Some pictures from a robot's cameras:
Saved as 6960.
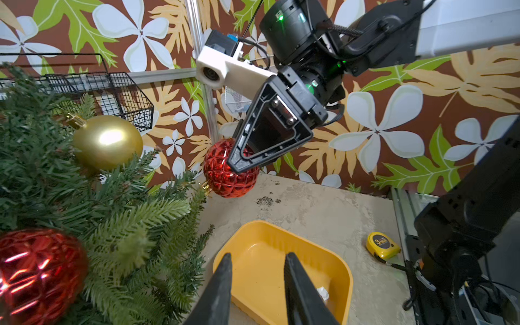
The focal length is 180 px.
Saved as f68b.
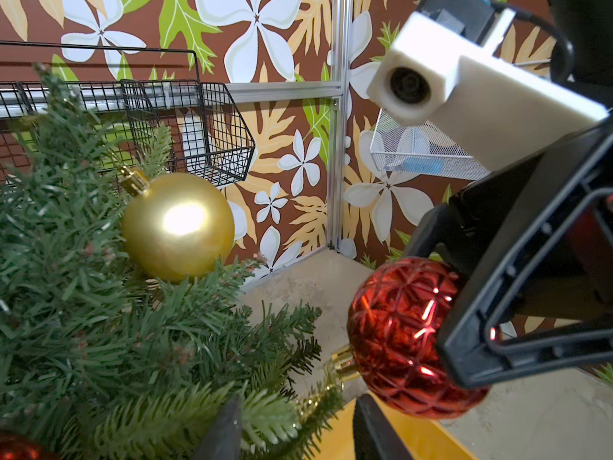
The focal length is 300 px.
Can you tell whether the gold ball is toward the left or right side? left
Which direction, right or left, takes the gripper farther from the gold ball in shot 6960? right
